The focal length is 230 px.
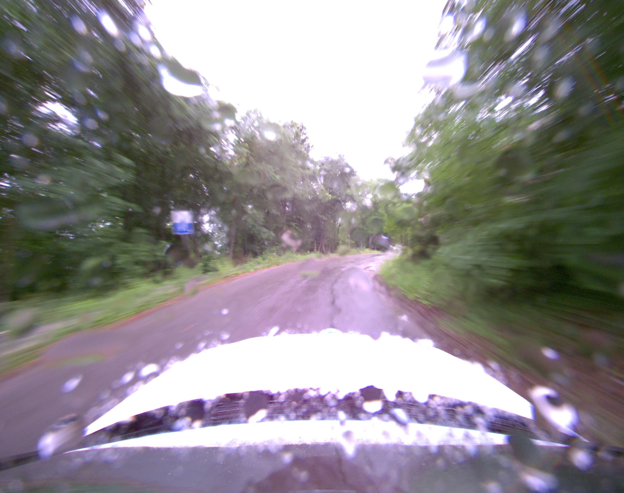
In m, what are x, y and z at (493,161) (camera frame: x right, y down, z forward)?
(3.11, -1.45, 4.10)

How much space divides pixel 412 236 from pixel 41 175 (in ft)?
50.7

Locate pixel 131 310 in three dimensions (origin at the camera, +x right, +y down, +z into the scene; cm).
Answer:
(-435, 152, 548)

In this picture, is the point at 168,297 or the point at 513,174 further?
the point at 168,297

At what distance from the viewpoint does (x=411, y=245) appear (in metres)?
10.9

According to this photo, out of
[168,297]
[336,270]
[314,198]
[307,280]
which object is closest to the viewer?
[168,297]

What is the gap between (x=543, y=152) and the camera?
361cm

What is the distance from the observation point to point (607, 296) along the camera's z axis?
315cm

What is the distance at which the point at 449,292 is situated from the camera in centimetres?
570

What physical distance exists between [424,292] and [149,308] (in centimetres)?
712

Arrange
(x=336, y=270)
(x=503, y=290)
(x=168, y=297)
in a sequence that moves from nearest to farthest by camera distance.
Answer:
(x=503, y=290), (x=168, y=297), (x=336, y=270)

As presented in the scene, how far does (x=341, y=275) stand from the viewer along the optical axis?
38.8 feet

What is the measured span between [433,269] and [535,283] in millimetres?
3420

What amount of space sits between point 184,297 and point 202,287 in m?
1.54

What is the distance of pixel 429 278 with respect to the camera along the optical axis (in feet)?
23.3

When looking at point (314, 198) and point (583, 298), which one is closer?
point (583, 298)

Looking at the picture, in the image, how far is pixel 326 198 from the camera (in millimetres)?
29849

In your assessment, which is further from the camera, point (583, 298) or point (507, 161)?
point (507, 161)

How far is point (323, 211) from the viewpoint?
137ft

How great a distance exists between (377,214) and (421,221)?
5183 centimetres

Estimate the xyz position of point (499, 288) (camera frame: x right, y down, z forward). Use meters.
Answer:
(3.74, 0.87, 4.78)

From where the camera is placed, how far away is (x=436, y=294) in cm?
579

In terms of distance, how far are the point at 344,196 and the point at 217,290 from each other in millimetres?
29828
